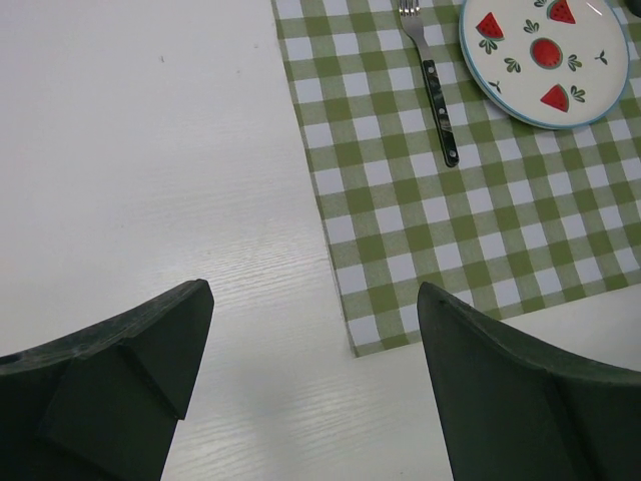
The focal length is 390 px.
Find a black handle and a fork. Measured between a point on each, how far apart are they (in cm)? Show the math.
Black handle: at (439, 110), depth ≈ 40.1 cm
Fork: at (408, 17), depth ≈ 42.5 cm
Offset across the image ≈ 11.4 cm
Depth offset = 42.5 - 40.1 = 2.4 cm
Distance = √(offset across the image² + depth offset²) = √(11.4² + 2.4²) = 11.6 cm
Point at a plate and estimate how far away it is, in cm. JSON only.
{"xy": [551, 59], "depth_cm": 43.9}
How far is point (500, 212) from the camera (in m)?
0.40
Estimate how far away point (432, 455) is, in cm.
34.7
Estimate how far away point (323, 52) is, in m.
0.40
